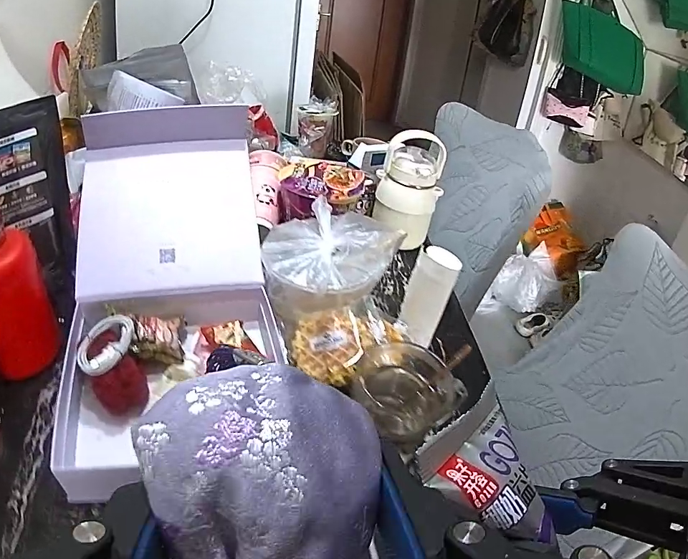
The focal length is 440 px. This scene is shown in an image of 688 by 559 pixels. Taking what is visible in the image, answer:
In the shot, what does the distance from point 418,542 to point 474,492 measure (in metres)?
0.059

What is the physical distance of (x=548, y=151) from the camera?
193.0 centimetres

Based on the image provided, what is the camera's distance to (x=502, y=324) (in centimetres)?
185.2

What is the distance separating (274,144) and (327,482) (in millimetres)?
850

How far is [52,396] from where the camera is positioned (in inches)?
15.12

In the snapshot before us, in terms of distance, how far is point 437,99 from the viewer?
130.16 inches

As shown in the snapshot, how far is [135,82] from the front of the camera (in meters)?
0.580

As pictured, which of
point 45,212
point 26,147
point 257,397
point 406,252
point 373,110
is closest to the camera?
point 257,397

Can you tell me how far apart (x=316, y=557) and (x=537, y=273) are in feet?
6.341

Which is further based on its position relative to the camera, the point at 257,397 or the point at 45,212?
the point at 45,212

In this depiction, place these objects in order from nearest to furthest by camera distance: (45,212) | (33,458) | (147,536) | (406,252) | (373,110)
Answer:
(147,536) → (33,458) → (45,212) → (406,252) → (373,110)

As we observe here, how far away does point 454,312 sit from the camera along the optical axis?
63.0 cm

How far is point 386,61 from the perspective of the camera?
3.714 meters

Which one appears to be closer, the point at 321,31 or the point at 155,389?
the point at 155,389

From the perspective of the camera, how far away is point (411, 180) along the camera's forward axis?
2.150ft

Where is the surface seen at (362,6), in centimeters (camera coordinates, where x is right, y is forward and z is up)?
(26.1, 336.3, 241.6)

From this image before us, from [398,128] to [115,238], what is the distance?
3.731 m

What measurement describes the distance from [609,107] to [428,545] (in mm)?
2245

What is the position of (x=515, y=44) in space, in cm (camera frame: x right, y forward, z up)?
(89.5, 186.8, 118.4)

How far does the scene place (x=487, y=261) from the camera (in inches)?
29.76

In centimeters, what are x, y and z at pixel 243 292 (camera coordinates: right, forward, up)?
(-11.6, 49.8, -1.4)

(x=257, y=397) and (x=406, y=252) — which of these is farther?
(x=406, y=252)

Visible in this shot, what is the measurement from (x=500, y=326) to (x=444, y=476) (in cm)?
183.3
